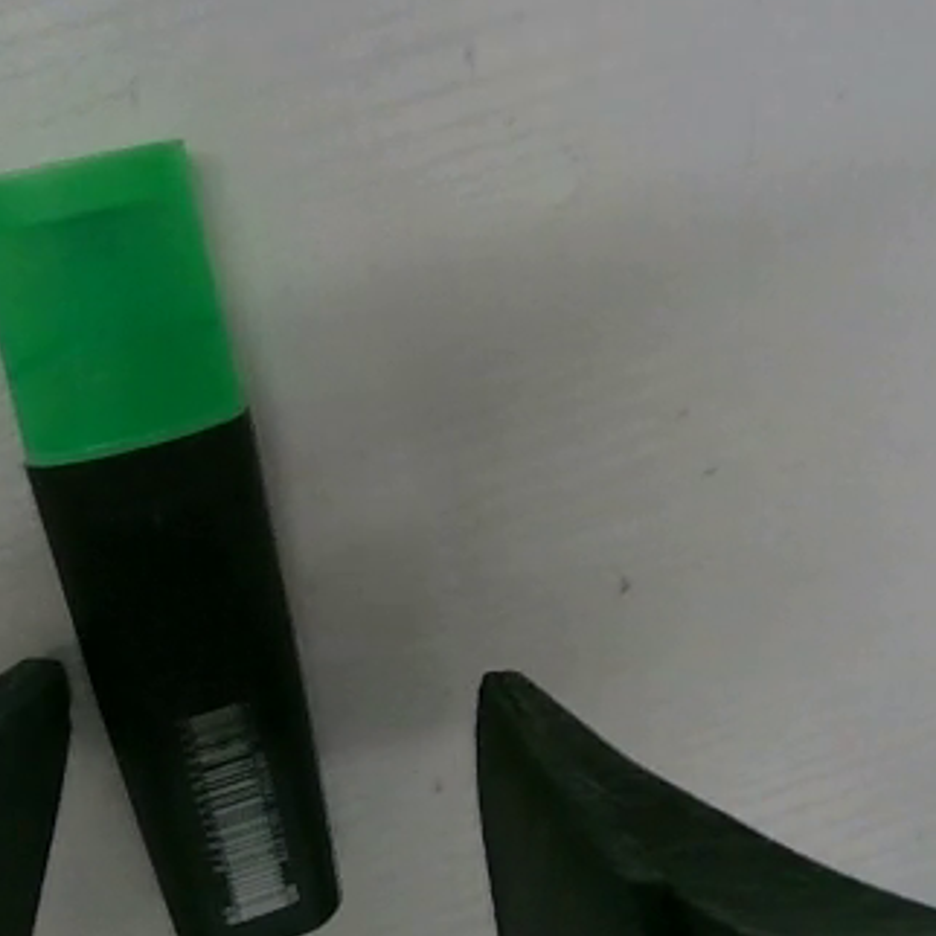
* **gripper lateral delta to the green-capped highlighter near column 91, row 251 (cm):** 2 to the left
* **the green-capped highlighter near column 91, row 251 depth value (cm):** 12
